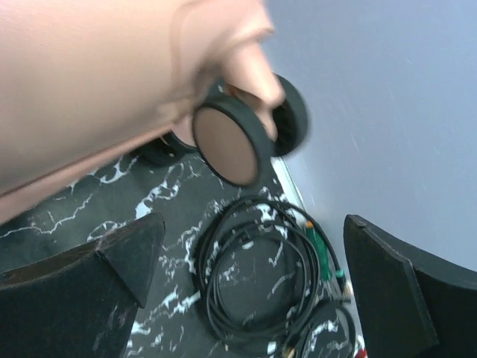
How far would the fingers have to move in a straight line to touch the black wheel at (x=235, y=145)?
1. 30 millimetres 2. 62 millimetres 3. 43 millimetres 4. 21 millimetres
3.

